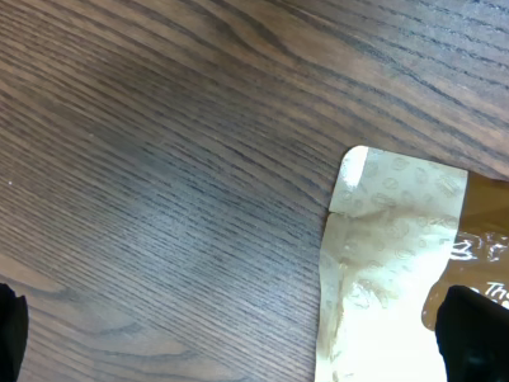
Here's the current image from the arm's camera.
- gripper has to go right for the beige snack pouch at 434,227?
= yes
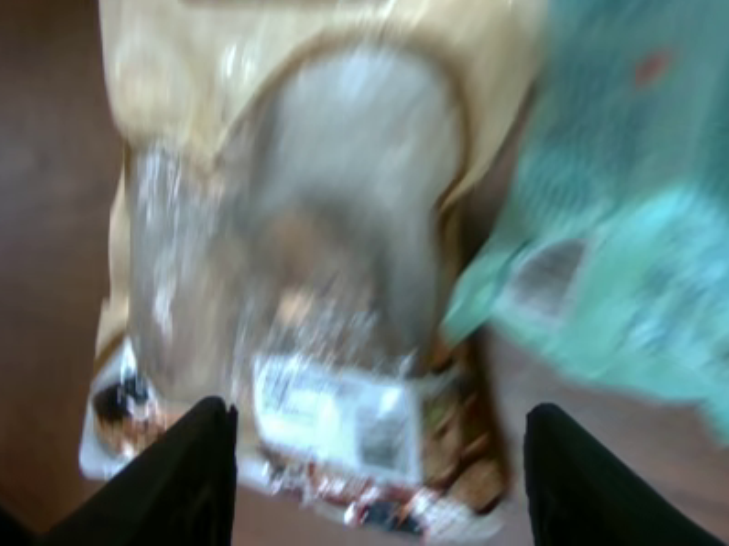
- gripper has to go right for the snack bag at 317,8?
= no
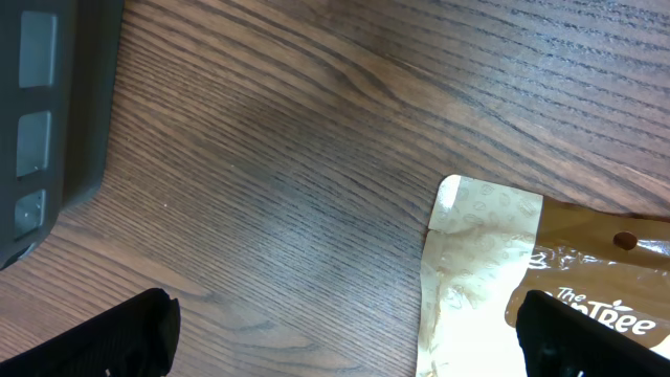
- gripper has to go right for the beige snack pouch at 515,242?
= yes
